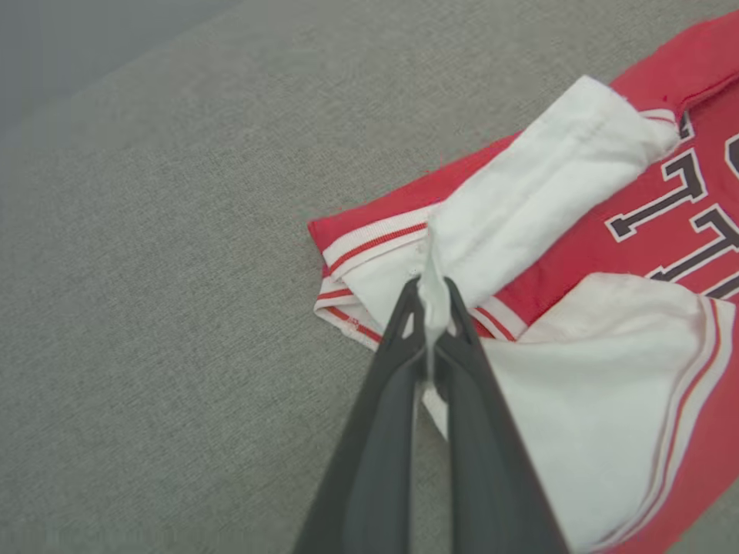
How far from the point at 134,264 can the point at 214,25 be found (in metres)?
0.194

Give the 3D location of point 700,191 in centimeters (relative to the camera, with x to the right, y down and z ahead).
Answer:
(17.6, -4.6, 17.5)

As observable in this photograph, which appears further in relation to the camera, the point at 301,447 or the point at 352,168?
the point at 352,168

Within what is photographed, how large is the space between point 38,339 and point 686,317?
0.324m

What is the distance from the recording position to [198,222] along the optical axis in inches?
8.64

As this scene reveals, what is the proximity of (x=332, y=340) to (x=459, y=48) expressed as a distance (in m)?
0.198

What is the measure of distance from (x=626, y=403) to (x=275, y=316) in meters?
0.166

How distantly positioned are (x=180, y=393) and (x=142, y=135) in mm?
167

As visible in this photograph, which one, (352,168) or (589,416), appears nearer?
(589,416)

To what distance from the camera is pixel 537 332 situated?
0.528 feet

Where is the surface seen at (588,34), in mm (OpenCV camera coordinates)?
(140, -157, 218)

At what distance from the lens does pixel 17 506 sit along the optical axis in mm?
193

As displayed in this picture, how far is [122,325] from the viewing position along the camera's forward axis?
0.208 meters

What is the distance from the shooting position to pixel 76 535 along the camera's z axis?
0.185 m

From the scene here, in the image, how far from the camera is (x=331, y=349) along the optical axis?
0.610ft

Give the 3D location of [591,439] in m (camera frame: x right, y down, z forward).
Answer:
(0.091, 0.067, 0.145)

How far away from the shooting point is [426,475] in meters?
0.166

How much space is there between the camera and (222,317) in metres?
0.200

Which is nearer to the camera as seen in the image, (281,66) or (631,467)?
(631,467)

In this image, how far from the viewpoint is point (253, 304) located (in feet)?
0.653

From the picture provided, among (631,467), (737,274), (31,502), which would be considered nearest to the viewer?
(631,467)

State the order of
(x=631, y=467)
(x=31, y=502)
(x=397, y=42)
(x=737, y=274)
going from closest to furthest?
(x=631, y=467)
(x=737, y=274)
(x=31, y=502)
(x=397, y=42)

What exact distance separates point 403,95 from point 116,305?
19.9 centimetres
